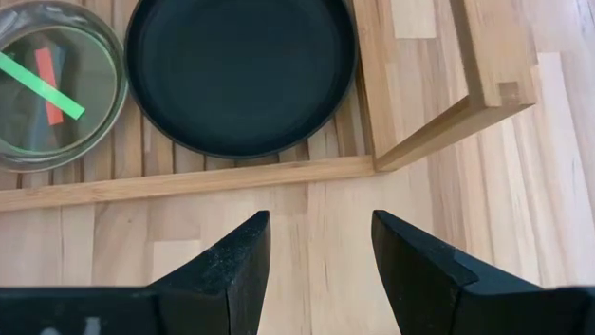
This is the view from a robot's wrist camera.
Estimate the distance from the camera to point <228, 226>. [centimeters] A rough figure will do.
26 cm

Tell me if point <116, 245> is beyond 20 cm from the camera. Reply YES or NO.
YES

What distance separates point <116, 245> from point <540, 263> (centimeters)? A rough figure will do.
37 cm

Would you say point <143, 125> lies more than 13 cm from where the camera is? Reply YES or NO.
YES

Quick one: depth of point <109, 282> (centimeters)? A rough figure will do.
25 cm

How distant is point <109, 282> from point <41, 202> (centimeters)? A rough figure will do.
9 cm

